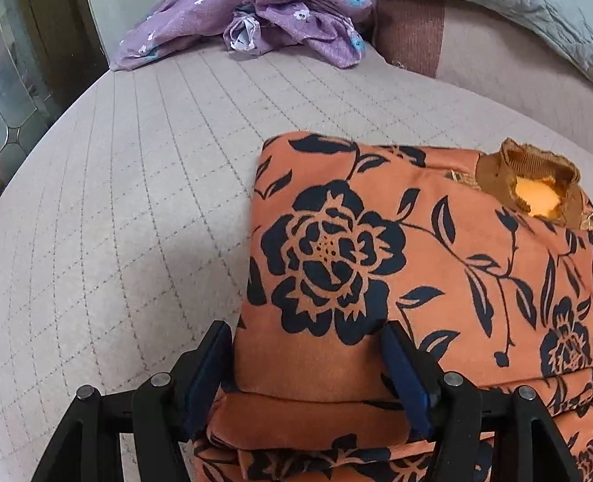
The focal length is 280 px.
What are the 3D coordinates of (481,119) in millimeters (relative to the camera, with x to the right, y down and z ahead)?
(244, -166, 277)

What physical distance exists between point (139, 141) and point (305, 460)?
0.295 metres

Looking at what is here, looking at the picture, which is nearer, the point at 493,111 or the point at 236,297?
the point at 236,297

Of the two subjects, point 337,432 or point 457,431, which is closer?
point 457,431

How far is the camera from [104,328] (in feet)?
0.448

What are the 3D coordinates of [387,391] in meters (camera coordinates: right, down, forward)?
(0.037, 0.061, 0.095)

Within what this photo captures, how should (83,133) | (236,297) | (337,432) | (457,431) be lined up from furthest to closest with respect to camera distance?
1. (83,133)
2. (236,297)
3. (337,432)
4. (457,431)

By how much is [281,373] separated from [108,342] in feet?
0.377

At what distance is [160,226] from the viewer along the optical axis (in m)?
0.178

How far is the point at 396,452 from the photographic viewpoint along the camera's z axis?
0.085 metres

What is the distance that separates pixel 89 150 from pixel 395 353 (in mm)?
346

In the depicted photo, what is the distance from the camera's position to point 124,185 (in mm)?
202

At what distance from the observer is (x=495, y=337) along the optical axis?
0.105 metres

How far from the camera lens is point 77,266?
0.159m

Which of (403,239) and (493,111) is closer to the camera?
(403,239)

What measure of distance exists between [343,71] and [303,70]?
0.053 metres

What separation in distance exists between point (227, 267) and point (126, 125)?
0.239m

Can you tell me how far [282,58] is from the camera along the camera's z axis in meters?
0.329

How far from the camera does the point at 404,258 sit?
0.407 ft

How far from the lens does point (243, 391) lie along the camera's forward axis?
10.1 cm

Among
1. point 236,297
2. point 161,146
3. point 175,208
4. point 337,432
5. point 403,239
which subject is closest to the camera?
point 337,432

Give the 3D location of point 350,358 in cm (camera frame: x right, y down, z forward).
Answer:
(2.2, 4.8, 10.3)

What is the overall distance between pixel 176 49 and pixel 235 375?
51.1 cm
